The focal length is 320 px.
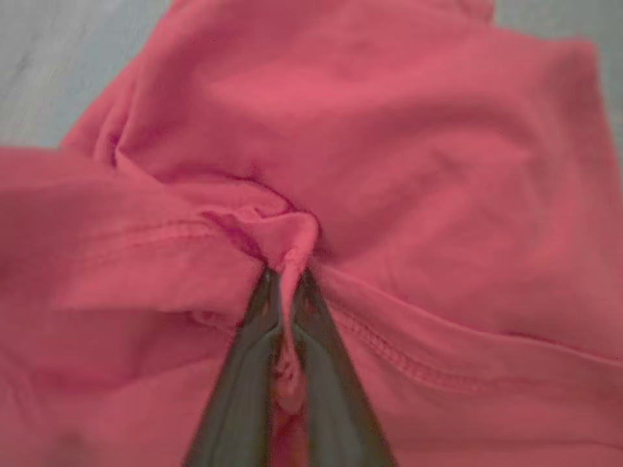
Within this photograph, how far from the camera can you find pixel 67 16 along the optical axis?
0.754 m

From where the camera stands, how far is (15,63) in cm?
71.2

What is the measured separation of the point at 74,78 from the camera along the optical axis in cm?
68.4

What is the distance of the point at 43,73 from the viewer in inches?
27.31

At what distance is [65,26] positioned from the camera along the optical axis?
2.435 feet

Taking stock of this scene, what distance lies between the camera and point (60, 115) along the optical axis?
2.135ft

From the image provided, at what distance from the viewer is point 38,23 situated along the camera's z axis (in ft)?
2.478

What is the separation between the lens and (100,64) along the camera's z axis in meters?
0.692
